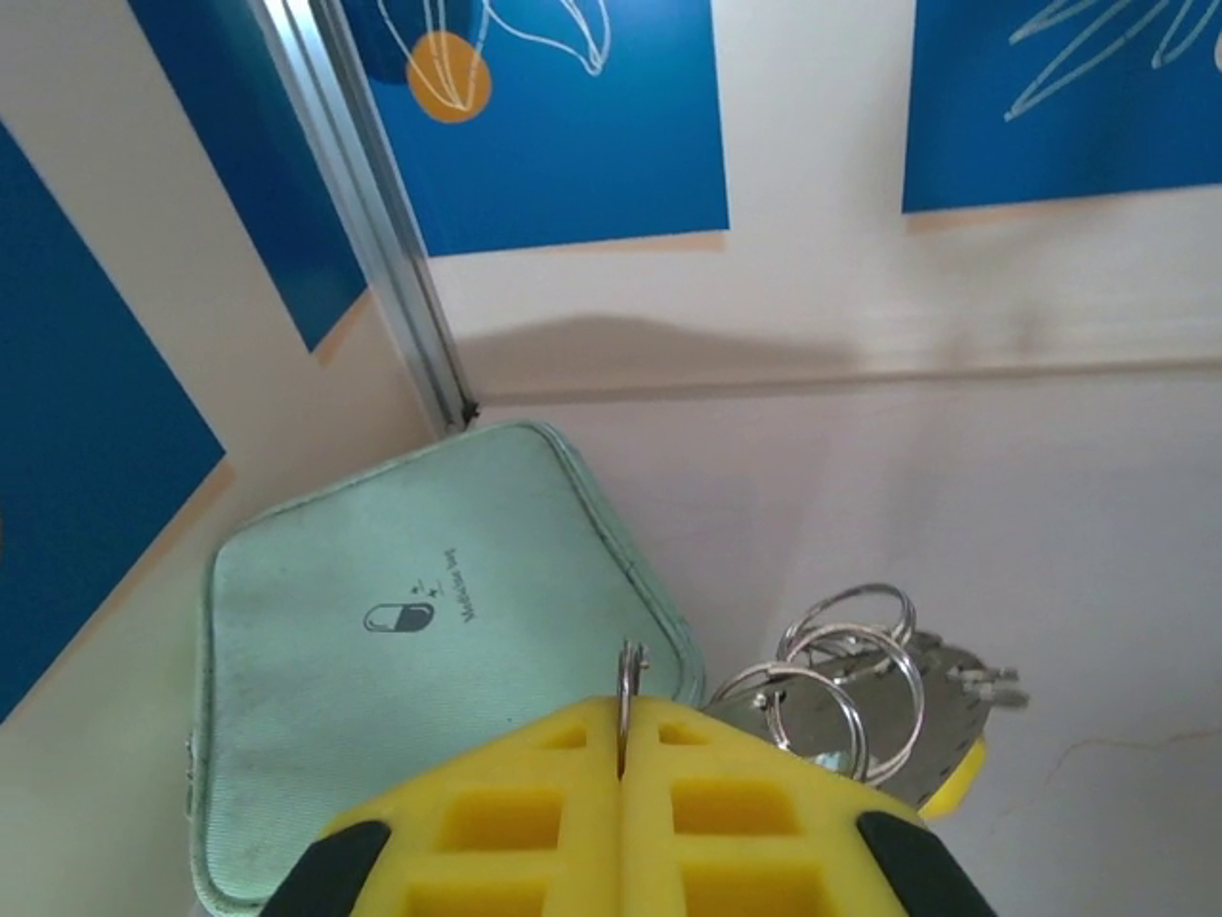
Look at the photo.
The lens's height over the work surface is 37.2 cm.
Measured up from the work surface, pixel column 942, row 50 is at 23.6 cm.
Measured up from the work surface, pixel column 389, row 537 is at 9.1 cm.
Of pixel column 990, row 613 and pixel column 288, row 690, pixel column 990, row 613 is lower.
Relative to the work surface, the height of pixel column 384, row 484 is 9.3 cm.
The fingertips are 28.6 cm off the work surface.
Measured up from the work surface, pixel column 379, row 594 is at 8.8 cm.
